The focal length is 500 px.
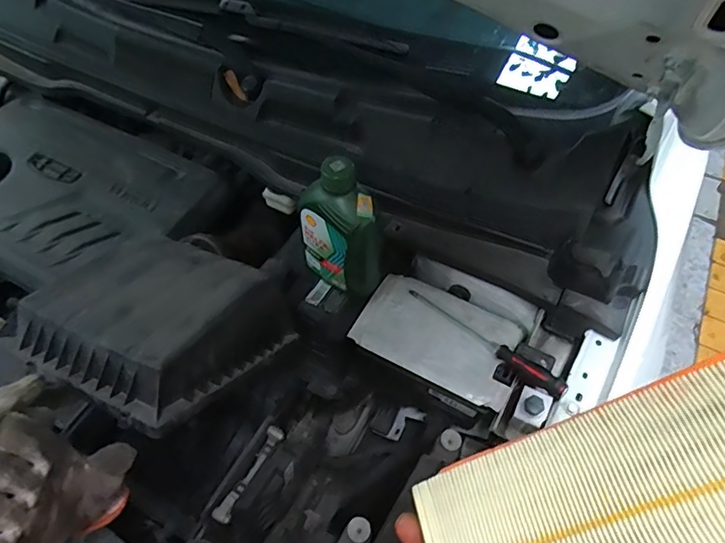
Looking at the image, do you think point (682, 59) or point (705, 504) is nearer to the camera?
point (705, 504)

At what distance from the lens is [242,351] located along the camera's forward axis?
60.0 cm

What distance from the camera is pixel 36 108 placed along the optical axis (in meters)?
0.987

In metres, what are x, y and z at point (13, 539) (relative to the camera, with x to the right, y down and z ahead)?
(-0.290, 0.223, 0.415)

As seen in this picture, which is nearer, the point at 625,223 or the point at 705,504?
the point at 705,504

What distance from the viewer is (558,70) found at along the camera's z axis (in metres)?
1.760

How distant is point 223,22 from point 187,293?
1.665 ft

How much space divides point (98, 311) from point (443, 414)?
18.65 inches

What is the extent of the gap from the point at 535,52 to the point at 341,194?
1.447m

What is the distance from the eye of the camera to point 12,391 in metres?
0.437

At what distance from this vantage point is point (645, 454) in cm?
27.1

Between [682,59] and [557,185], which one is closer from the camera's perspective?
[682,59]

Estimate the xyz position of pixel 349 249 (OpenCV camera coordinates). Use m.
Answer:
(-0.016, -0.027, 0.627)

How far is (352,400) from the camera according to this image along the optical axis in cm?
88.5

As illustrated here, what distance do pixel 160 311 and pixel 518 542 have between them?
42.2cm

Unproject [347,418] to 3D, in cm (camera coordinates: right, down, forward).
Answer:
(-2.8, 27.6, 94.0)

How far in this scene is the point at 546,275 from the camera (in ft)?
2.304

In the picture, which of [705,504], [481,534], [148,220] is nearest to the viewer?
[705,504]

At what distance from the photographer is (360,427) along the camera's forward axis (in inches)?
36.79

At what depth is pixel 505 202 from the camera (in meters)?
0.745

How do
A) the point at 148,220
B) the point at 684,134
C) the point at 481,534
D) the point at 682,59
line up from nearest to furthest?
1. the point at 481,534
2. the point at 682,59
3. the point at 684,134
4. the point at 148,220

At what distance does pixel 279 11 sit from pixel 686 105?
24.21 inches

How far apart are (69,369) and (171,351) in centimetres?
12.6
